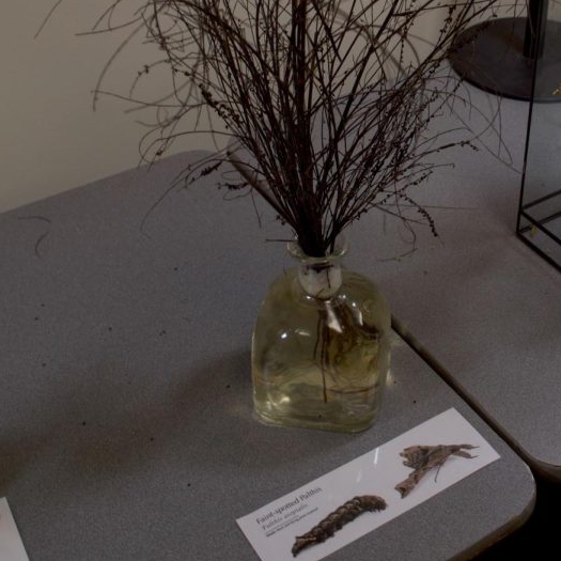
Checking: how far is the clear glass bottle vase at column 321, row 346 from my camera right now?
1.42 meters
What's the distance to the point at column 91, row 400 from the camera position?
1.49 meters
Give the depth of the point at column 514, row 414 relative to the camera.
1.48 meters
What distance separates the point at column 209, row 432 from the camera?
1.46 meters
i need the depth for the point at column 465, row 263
1.67 meters
